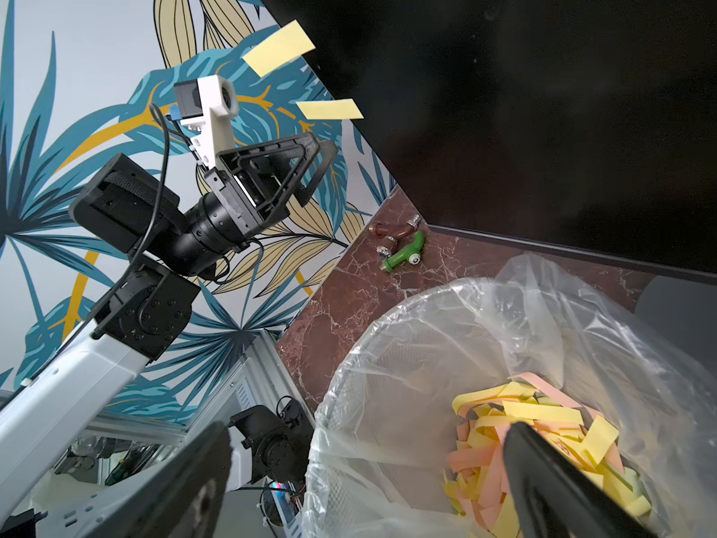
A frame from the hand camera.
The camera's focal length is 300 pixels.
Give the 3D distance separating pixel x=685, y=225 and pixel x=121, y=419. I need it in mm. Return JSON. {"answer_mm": 896}
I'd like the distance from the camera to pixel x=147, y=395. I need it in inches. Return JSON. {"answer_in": 26.1}
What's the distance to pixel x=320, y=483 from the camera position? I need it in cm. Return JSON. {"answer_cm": 21.4}
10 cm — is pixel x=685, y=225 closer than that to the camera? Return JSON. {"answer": false}
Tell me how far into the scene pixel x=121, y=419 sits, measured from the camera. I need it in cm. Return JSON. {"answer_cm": 64.5}
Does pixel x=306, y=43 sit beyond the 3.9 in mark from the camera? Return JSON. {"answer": true}
